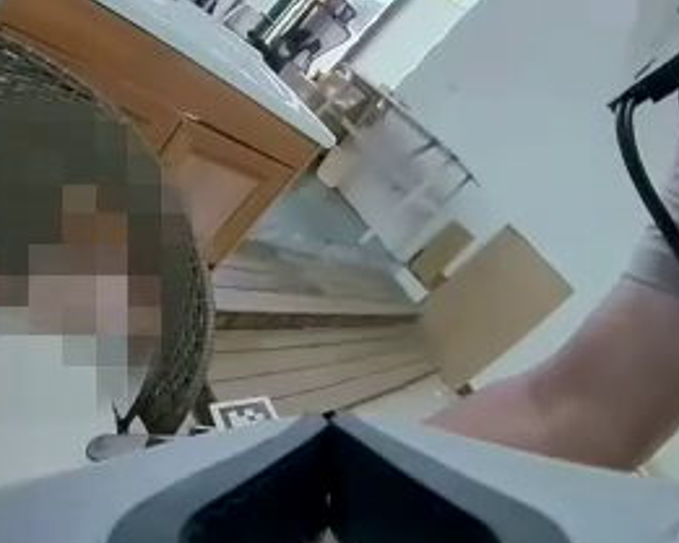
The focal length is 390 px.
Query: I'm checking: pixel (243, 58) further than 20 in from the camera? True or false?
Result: True
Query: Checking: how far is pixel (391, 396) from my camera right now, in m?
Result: 1.887 m
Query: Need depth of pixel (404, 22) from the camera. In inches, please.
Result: 131.3 in
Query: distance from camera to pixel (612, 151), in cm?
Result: 214.2 cm
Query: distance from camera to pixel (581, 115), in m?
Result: 2.241 m
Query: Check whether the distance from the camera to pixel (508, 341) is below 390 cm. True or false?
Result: True
